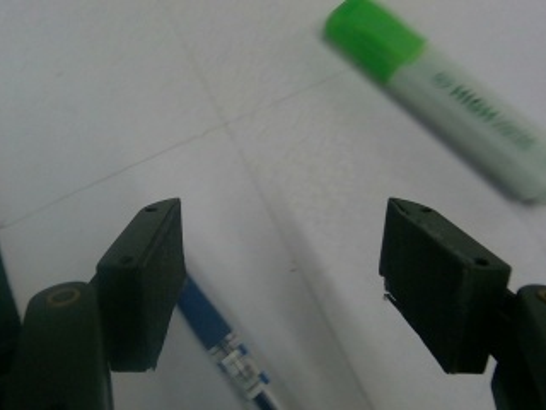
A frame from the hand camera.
Checking the blue pen located at <226, 347> against the point at <31, 26>, the one with less depth is the blue pen located at <226, 347>.
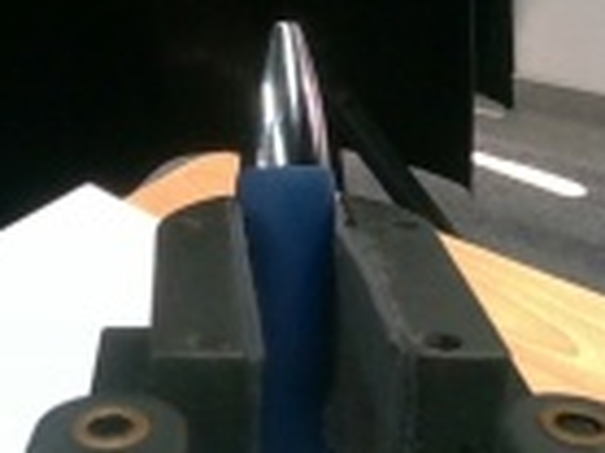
Checking the pen located at <285, 359> against the point at <41, 6>, the one with less depth is the pen located at <285, 359>.
